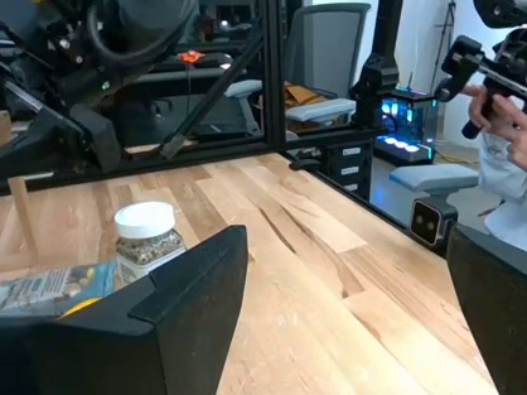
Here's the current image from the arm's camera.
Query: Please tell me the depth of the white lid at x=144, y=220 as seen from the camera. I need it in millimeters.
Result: ~317 mm
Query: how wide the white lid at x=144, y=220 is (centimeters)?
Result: ~4.4 cm
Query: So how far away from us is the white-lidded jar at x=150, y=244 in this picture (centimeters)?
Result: ~31.6 cm
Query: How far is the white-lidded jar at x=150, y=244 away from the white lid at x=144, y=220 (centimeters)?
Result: ~1.9 cm
